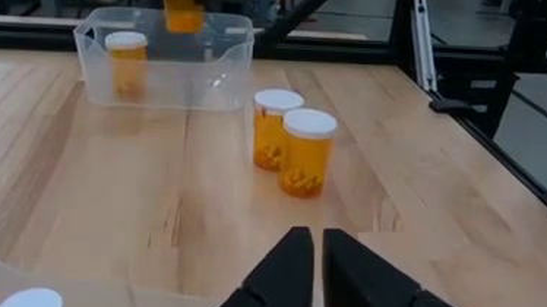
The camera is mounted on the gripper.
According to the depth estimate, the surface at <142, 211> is 384 mm from the camera.
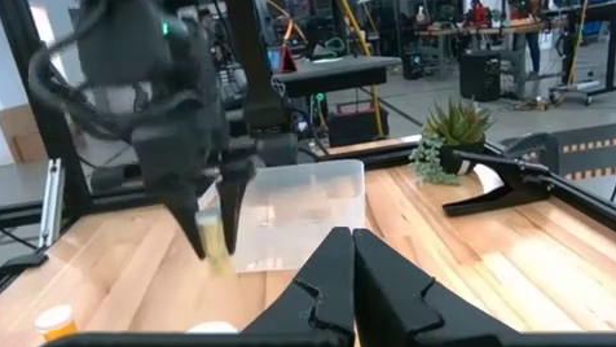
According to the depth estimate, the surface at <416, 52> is 4885 mm from the camera.
